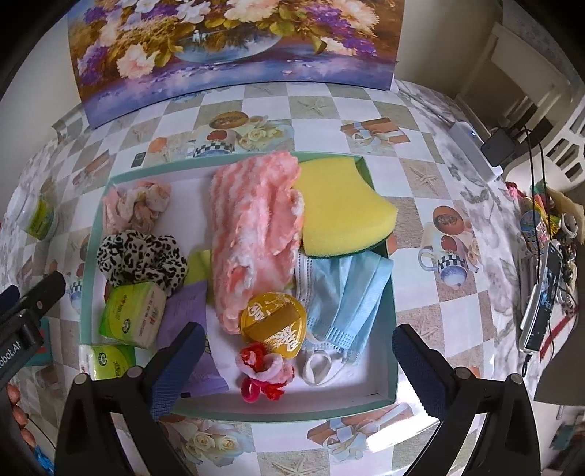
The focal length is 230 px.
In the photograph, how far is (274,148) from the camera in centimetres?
23.6

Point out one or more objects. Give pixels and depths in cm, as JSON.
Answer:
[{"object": "pink scrunchie", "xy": [135, 205], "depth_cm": 17.0}, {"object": "leopard scrunchie", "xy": [141, 258], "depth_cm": 15.0}, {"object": "yellow sponge", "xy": [344, 212], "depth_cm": 15.7}, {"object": "red-and-pink yarn toy", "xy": [261, 370], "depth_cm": 13.8}, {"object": "green tissue pack", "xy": [132, 315], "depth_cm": 11.9}, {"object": "blue face mask", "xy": [347, 293], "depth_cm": 16.1}]

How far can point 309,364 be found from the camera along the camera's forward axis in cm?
16.6

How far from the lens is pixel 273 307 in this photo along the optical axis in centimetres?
16.0

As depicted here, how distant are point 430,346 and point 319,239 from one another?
0.16 meters

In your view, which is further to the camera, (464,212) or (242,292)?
(464,212)

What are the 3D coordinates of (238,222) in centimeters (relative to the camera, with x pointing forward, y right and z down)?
(14.0, -3.7, -2.3)

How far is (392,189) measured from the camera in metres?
0.23

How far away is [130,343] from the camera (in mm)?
115

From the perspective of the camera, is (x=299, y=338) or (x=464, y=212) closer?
(x=299, y=338)

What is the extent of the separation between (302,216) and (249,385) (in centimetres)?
13.2

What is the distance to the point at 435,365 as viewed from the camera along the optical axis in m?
0.07

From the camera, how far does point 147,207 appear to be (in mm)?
179

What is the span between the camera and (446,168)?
251 millimetres

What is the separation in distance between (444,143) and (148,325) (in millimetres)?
436

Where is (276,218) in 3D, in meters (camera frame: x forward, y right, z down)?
(0.154, -0.014, -0.028)

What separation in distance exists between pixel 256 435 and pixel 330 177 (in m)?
0.23

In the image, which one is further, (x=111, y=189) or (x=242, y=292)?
(x=111, y=189)
